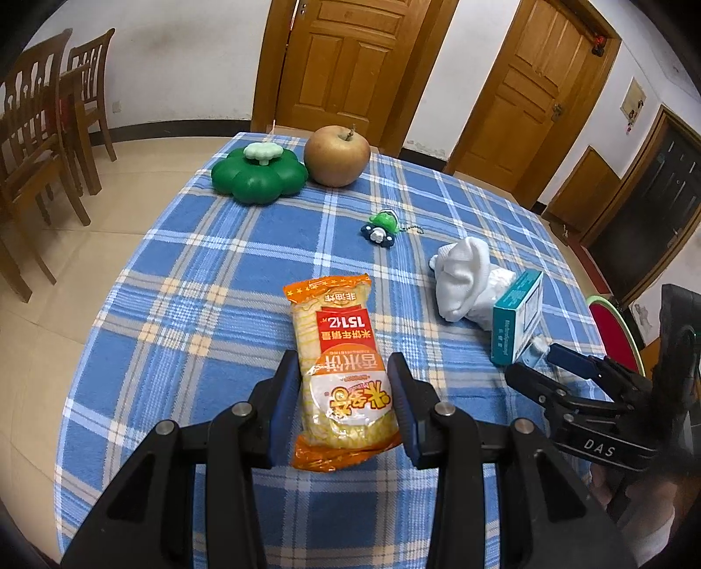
The distance from the apple at x=336, y=156 to the small green toy at x=381, y=223 is 8.2 centimeters.
The camera's distance to the green flower-shaped container at x=259, y=175 is greater than its distance to the desk at x=197, y=272 by 4.7 centimeters.
The depth at the apple at x=336, y=156 is 23.8 centimeters.
Measured from the camera, the point at x=248, y=105 sits behind the small green toy at x=381, y=223 by 106.6 centimeters.
The Euclidean distance from the point at x=248, y=105 to the orange snack packet at x=342, y=372 measures 177.8 centimeters.
Seen from the camera, the orange snack packet at x=342, y=372 lies at a depth of 10.6 centimeters.
Relative to the camera, the point at x=425, y=132 sits at a depth of 149.4 centimeters.
From where the picture was taken, the point at x=500, y=310 is about 16.7 centimeters away.
